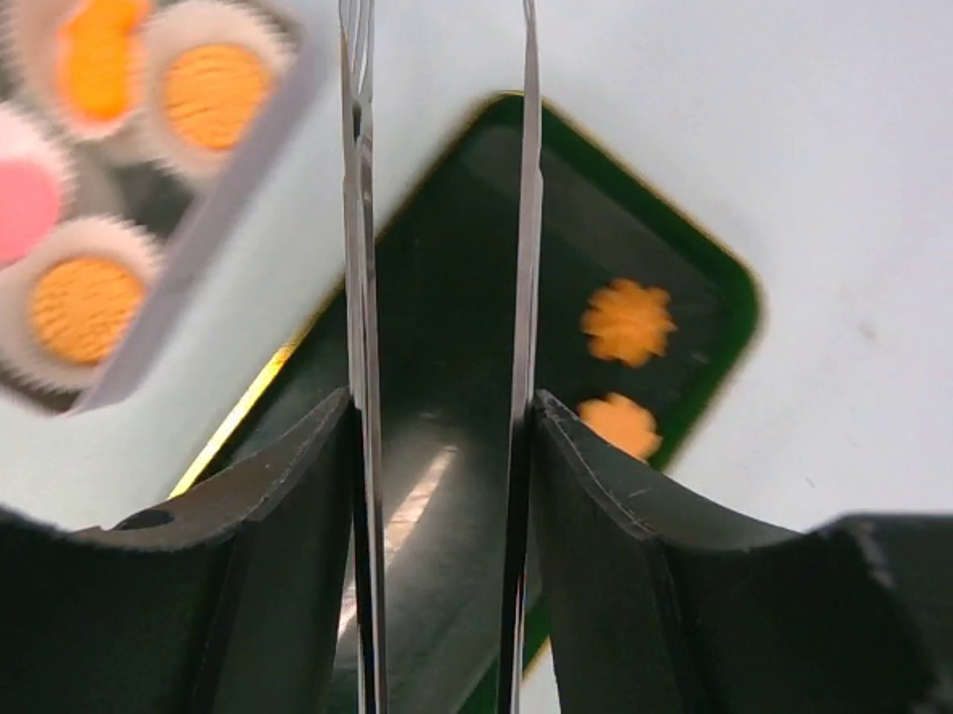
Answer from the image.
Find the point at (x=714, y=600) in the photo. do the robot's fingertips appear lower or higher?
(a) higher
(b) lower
(a) higher
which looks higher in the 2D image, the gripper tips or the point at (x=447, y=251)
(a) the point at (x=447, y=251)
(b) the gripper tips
(a) the point at (x=447, y=251)
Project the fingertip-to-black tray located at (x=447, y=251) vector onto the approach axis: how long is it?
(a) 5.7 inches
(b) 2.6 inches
(a) 5.7 inches
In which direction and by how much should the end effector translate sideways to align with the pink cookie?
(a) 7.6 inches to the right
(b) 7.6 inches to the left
(b) 7.6 inches to the left
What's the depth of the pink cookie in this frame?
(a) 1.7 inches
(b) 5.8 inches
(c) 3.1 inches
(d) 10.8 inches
(d) 10.8 inches
